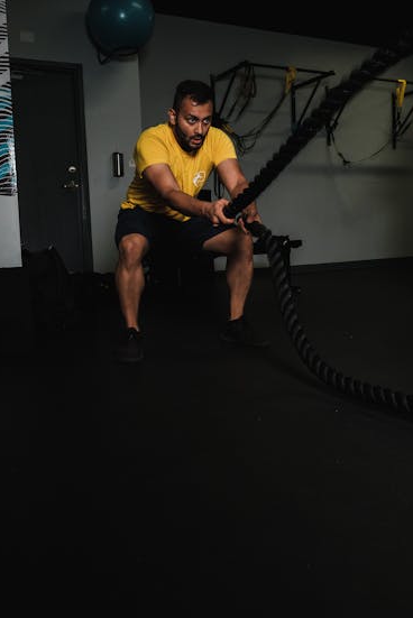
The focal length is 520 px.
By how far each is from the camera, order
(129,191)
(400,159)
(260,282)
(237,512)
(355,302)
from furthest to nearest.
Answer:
(400,159) > (260,282) > (355,302) > (129,191) > (237,512)

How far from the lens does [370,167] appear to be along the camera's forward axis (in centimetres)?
516

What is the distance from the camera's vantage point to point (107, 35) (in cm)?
320

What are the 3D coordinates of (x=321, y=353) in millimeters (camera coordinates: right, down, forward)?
(371, 144, 1688)

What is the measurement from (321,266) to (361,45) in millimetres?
2203

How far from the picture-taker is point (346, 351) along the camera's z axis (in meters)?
1.71

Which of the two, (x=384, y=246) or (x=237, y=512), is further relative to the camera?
(x=384, y=246)

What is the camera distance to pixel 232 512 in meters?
0.78

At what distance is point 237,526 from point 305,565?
0.12 meters

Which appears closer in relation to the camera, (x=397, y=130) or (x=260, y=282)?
(x=260, y=282)

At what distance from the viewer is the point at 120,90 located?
3617 mm

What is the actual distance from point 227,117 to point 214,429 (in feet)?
12.3

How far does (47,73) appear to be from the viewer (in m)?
3.48

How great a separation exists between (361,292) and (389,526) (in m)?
2.56

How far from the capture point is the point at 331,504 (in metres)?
0.80

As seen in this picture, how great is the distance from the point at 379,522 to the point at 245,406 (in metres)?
0.52

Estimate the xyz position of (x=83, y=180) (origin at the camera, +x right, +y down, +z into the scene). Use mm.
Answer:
(-857, -900, 3593)

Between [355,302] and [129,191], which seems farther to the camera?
[355,302]

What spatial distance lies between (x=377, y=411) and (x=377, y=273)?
11.0 ft

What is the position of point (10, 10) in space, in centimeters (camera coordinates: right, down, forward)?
(-126, -193, 329)

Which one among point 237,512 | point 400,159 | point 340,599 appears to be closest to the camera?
point 340,599

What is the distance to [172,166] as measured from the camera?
188 cm

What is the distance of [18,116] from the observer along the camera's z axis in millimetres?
3450
